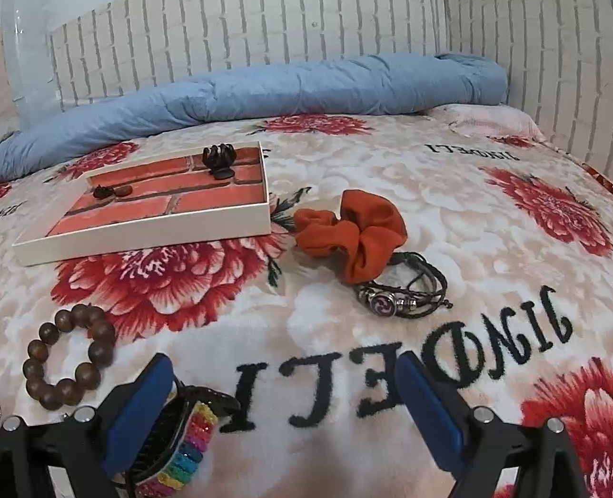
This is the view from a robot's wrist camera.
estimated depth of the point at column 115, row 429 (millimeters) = 56
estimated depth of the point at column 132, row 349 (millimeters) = 171
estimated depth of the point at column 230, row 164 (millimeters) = 408
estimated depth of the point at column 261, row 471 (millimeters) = 111
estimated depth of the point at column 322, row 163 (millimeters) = 435
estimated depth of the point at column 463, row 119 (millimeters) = 706
